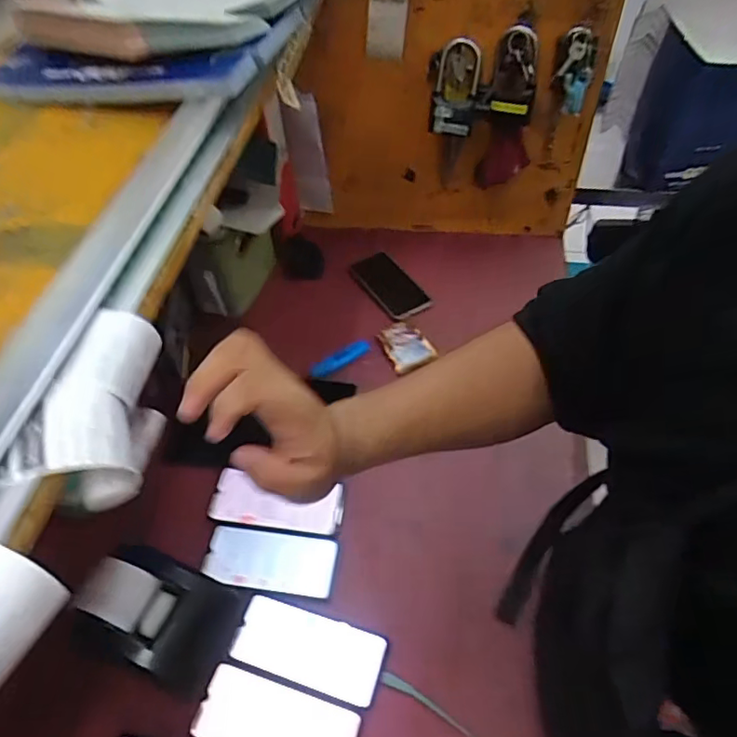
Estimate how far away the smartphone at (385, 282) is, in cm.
96.5
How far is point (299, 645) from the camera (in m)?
0.606
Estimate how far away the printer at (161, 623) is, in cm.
59.3
